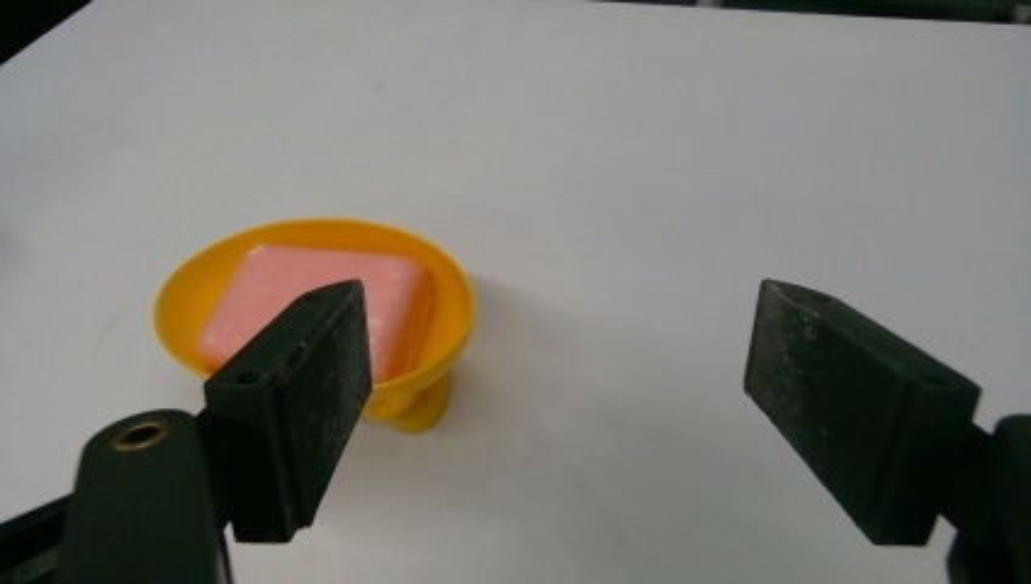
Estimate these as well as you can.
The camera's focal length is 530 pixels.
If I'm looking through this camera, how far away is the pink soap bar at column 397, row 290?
Around 193 mm
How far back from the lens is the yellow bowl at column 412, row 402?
Around 205 mm
